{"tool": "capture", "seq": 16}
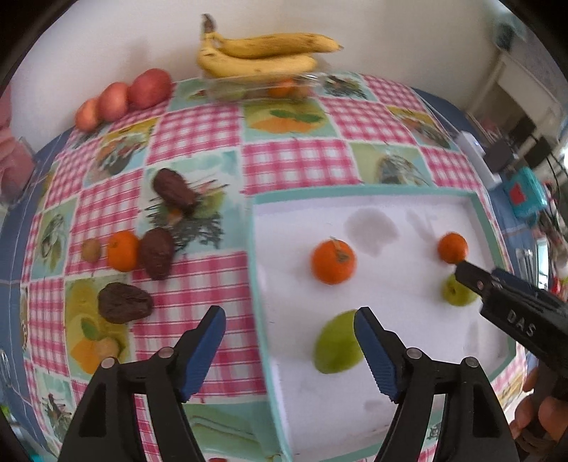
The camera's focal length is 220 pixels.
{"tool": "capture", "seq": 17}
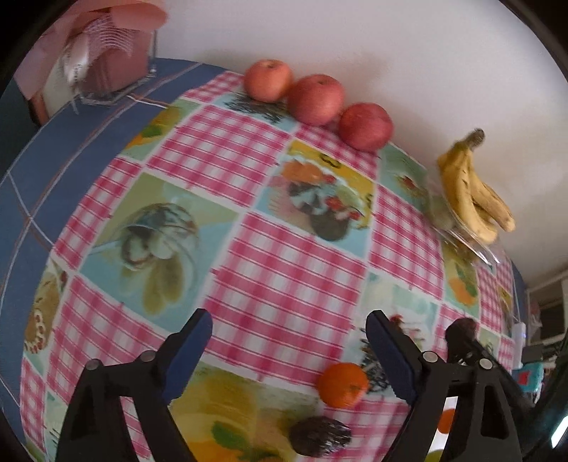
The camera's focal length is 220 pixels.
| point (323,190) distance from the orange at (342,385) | 0.182 metres. |
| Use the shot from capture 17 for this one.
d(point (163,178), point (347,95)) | 0.300 metres. |
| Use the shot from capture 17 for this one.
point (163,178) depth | 0.176 metres. |
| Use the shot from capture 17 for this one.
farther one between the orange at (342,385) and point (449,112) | Point (449,112). |
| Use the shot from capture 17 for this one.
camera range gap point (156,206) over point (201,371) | 0.032 metres. |
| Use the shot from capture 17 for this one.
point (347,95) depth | 0.279 metres. |
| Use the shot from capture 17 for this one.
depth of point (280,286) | 0.174 metres. |
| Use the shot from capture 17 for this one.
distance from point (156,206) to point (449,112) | 0.422 metres. |
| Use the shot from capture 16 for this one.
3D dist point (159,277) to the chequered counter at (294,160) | 0.179 metres. |
